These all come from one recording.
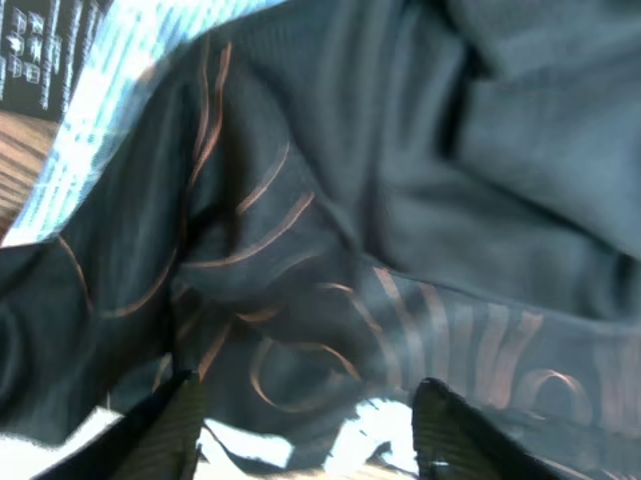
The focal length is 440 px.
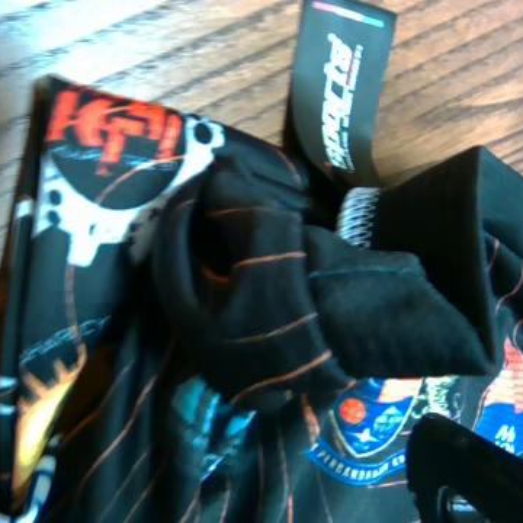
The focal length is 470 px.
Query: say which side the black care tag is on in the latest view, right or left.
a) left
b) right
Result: b)
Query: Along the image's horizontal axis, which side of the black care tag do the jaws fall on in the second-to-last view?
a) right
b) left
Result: a)
